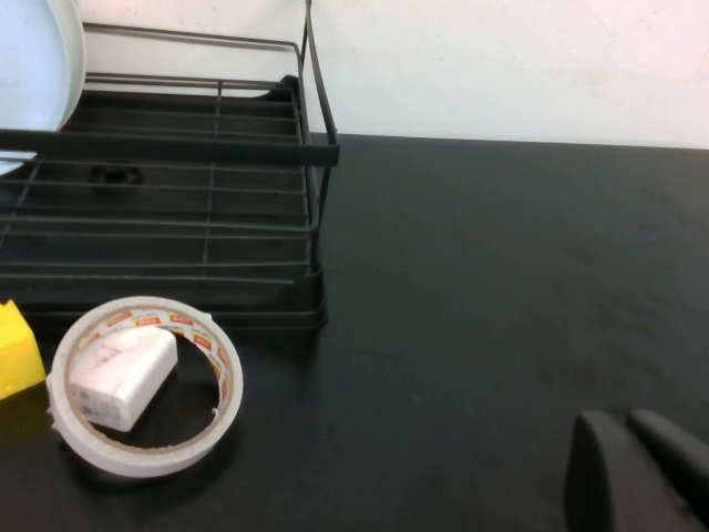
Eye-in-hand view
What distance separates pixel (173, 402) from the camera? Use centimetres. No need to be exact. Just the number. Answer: 39
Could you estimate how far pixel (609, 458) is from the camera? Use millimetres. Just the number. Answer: 97
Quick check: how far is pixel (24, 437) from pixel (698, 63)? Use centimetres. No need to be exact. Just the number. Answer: 71
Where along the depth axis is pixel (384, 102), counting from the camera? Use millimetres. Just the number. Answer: 691
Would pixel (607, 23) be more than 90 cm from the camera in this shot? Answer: no
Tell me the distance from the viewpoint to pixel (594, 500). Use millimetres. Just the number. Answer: 102
